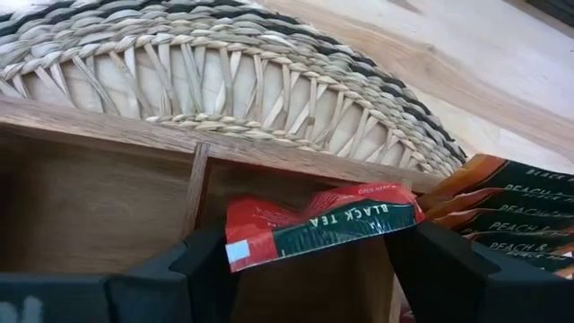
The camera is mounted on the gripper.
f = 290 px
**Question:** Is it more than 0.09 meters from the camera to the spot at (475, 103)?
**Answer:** yep

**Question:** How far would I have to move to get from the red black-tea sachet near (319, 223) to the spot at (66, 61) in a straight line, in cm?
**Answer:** ~14.6 centimeters

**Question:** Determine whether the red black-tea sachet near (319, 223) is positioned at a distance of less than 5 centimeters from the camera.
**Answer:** nope

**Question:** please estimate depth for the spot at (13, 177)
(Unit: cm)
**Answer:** ~12.7 centimeters

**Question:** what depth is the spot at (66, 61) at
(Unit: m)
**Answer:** ~0.138 meters

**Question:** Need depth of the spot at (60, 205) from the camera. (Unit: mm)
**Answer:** ~131 millimeters

